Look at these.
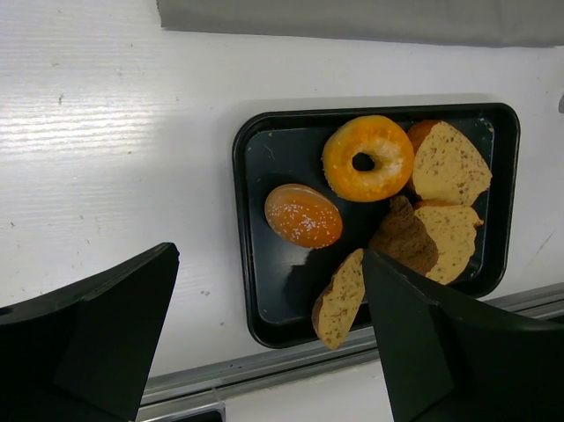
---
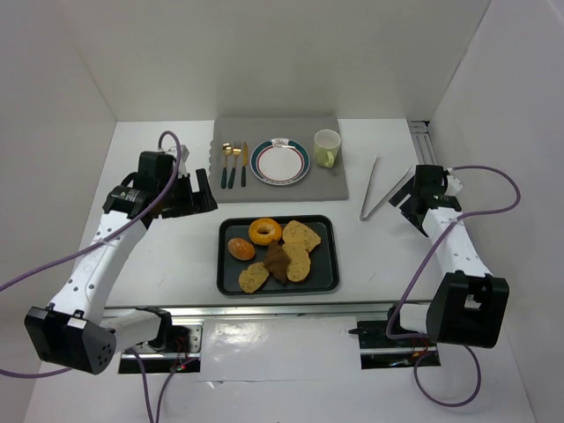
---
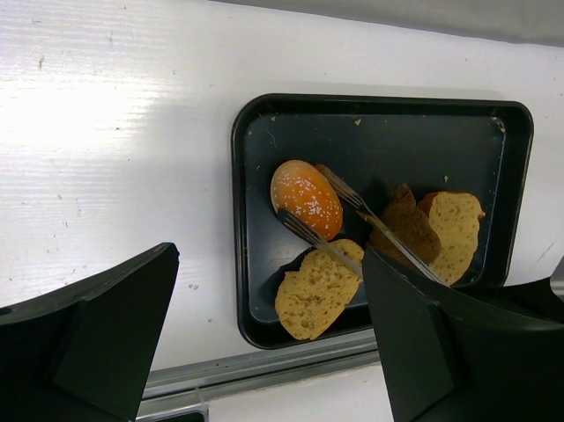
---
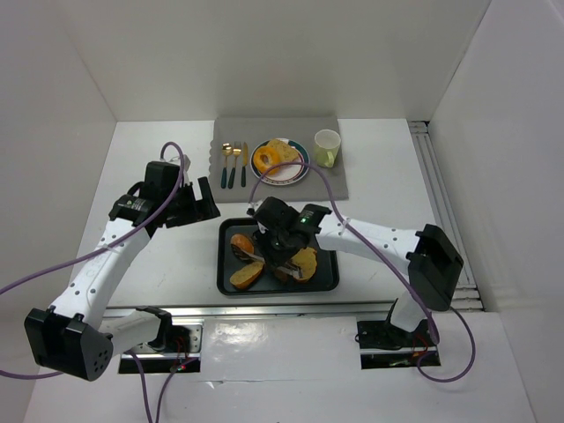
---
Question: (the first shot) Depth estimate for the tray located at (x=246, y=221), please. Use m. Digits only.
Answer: 0.331

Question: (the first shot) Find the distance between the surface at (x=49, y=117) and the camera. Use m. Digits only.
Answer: 0.273

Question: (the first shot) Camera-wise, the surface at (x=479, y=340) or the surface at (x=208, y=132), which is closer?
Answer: surface at (x=479, y=340)

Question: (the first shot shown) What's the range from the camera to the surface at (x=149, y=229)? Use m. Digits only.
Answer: 0.316

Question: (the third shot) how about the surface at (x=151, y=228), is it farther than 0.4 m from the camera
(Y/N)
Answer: N

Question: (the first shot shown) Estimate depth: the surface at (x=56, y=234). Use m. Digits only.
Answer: 0.292

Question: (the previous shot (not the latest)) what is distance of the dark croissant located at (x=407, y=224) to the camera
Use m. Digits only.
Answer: 0.330

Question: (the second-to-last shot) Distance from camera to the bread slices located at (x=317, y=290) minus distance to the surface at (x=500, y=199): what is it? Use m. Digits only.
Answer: -0.083

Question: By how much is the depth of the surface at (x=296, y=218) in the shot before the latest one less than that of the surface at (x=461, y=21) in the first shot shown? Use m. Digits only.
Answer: 0.070

